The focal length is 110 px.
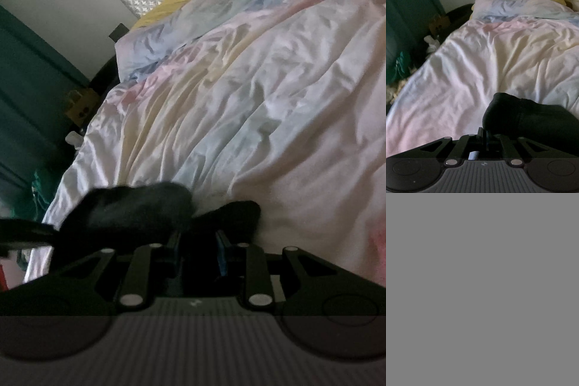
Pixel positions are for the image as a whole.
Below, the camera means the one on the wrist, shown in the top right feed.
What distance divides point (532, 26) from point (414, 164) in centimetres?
53.5

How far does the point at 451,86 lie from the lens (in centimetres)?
32.3

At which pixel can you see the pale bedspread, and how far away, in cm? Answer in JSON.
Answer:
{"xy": [468, 74], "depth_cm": 32.3}

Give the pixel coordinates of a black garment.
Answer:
(528, 119)

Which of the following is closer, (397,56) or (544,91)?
(544,91)

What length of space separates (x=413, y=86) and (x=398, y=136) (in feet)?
0.693

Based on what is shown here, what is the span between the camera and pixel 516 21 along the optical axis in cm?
43.4

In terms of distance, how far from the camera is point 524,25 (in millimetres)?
390

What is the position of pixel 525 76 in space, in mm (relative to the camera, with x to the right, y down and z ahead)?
(102, -47, 247)

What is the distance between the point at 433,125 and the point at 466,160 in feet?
0.775

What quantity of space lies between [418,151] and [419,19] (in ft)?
6.121

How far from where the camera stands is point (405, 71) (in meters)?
0.989

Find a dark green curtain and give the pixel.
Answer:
(387, 29)

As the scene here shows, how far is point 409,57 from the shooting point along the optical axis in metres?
0.962

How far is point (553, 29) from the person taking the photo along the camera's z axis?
0.320 meters

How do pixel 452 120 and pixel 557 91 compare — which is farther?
pixel 452 120

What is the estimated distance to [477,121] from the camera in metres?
0.218

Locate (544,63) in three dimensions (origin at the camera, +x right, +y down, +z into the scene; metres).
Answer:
(0.163, -0.091, 0.254)

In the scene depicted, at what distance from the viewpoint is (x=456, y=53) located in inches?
16.47

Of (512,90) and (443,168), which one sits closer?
(443,168)
